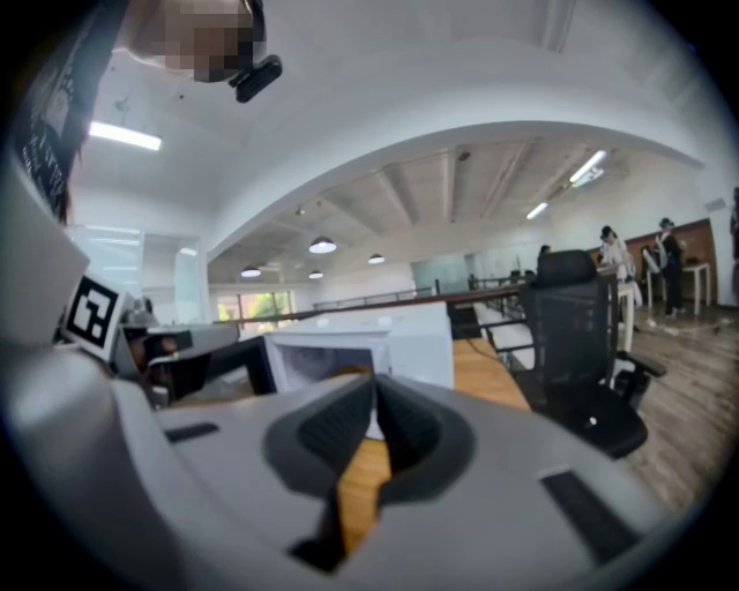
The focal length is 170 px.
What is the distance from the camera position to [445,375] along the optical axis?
21.3cm

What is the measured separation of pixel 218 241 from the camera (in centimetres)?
208.8

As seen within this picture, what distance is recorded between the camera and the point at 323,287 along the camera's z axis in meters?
5.923

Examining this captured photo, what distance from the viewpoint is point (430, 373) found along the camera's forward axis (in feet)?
0.726

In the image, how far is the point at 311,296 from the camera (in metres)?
5.957

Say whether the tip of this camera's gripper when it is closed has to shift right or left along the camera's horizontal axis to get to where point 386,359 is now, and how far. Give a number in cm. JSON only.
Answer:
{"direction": "right", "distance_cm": 2.8}

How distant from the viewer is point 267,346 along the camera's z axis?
1.248ft

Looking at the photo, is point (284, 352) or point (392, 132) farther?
point (392, 132)

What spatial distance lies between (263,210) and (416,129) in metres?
1.684

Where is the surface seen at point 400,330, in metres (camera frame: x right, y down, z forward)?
(0.039, 0.062, 0.257)

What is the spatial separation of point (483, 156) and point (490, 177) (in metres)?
0.753

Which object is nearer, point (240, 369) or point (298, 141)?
point (240, 369)

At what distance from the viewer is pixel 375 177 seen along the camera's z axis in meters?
3.274

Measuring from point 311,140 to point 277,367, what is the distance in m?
1.970

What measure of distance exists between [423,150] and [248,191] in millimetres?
2063

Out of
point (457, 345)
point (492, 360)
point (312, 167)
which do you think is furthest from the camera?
point (312, 167)

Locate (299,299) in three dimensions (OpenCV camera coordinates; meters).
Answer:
(-2.664, 0.356, 5.945)

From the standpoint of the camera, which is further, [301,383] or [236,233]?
[236,233]

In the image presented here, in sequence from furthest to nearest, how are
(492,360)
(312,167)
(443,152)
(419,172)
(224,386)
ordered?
(419,172) → (443,152) → (312,167) → (492,360) → (224,386)

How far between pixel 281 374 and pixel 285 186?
1.773 metres

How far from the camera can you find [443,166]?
300.3 cm

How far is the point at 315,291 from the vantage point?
594.6 cm

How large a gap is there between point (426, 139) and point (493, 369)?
58.55 inches

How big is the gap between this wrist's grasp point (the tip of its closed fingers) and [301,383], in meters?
0.444

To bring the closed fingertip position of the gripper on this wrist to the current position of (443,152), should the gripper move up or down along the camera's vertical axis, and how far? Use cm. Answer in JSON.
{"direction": "up", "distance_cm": 260.5}

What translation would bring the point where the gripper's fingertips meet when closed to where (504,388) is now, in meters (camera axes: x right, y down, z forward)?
(0.365, 0.220, 0.269)

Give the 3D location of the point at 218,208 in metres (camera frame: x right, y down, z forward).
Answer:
(-2.515, -1.318, 2.112)
